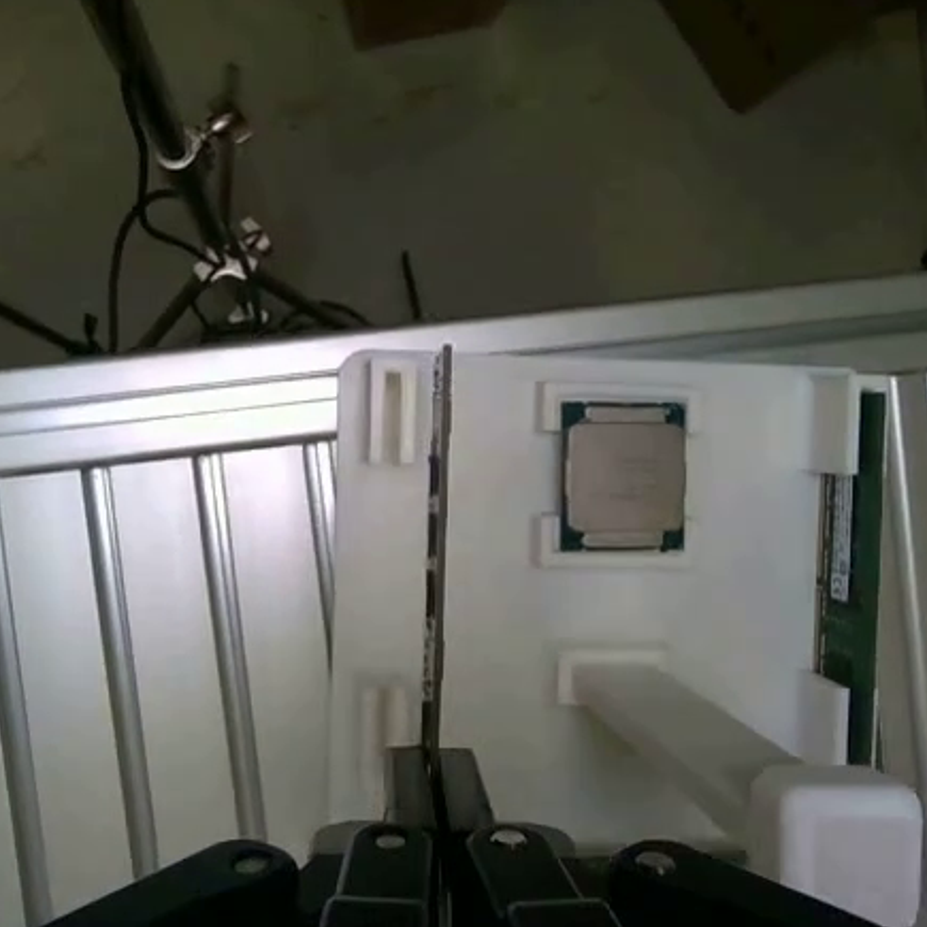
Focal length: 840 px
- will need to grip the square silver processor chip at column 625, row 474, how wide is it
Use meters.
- 0.043 meters
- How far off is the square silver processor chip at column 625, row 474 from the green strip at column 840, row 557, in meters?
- 0.085 meters
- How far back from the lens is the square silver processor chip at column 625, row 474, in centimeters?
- 28.8 centimeters
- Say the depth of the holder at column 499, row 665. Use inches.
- 11.7 inches
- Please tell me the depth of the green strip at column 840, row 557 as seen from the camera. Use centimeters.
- 29.6 centimeters
